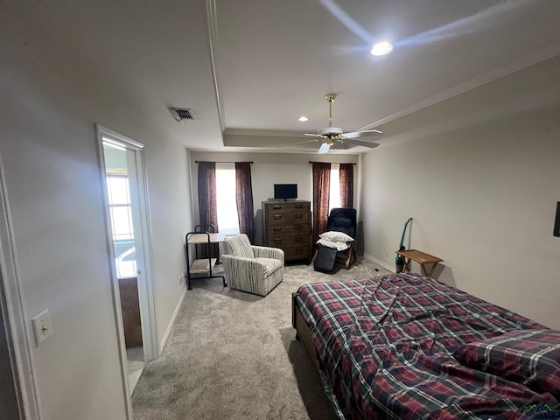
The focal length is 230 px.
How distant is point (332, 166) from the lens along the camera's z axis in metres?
5.21

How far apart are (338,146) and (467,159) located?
75.1 inches

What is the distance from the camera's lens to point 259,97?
8.08ft

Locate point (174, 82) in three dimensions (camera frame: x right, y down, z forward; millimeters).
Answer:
(-728, -880, 1565)

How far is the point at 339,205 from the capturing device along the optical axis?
5324 mm

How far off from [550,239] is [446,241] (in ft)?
3.66

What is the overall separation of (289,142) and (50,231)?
3.70 m

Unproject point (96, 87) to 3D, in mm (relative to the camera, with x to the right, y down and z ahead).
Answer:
(-1074, -721, 1328)

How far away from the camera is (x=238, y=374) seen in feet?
6.60

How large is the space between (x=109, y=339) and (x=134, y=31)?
5.55ft

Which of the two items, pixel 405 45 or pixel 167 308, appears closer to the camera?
pixel 405 45

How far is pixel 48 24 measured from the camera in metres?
0.91

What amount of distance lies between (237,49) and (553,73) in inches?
96.4

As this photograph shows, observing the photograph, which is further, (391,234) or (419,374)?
(391,234)

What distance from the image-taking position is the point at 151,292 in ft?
7.02

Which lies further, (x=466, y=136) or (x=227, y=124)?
(x=227, y=124)

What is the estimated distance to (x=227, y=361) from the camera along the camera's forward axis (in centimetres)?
215

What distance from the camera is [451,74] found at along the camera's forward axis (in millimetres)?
2002

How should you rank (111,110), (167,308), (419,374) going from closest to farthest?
(419,374), (111,110), (167,308)

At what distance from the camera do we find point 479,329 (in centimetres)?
162

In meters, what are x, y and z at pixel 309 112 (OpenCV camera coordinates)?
(0.38, -1.28, 2.96)

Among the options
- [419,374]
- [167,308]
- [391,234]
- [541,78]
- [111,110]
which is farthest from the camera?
[391,234]

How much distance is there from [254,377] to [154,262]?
4.63ft
